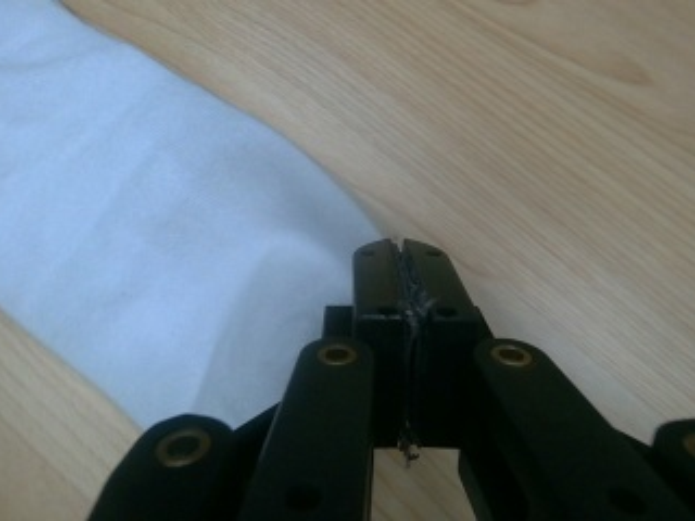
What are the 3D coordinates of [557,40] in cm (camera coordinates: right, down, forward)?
(7.5, -7.9, 16.7)

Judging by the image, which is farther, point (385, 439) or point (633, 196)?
point (633, 196)

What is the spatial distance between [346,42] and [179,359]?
0.117 m

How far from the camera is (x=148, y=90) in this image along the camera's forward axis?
151 mm

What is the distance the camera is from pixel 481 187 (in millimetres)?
152

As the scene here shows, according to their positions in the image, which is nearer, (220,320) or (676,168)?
(220,320)

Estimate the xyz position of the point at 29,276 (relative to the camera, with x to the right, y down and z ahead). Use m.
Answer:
(-0.092, 0.005, 0.136)

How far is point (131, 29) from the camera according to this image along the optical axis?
0.159 metres

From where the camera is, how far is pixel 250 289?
0.139 m

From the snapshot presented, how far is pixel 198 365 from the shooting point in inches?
5.25

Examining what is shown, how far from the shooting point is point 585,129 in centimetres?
15.9

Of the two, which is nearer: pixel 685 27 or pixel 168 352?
pixel 168 352

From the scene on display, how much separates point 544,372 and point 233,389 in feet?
0.282

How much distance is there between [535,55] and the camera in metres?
0.165

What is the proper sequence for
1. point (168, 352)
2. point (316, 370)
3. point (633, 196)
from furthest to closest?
point (633, 196), point (168, 352), point (316, 370)

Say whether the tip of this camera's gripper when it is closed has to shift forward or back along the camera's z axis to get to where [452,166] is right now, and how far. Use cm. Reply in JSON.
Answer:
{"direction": "forward", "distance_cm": 4.1}

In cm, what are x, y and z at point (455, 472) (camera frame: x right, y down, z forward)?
(3.0, 5.9, 13.0)

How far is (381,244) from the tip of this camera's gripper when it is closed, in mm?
10

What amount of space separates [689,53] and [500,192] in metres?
0.093

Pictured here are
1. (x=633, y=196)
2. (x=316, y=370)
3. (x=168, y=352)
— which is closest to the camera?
(x=316, y=370)

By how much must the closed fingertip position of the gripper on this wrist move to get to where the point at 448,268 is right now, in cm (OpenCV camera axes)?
(1.1, -0.5, -1.7)

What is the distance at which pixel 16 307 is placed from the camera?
13.4 centimetres

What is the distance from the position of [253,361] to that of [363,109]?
8.8cm

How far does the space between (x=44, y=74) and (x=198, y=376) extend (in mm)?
108

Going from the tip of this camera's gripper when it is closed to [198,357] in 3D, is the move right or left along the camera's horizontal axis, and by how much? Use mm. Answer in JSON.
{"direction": "left", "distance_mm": 51}

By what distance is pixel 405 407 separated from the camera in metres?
0.083
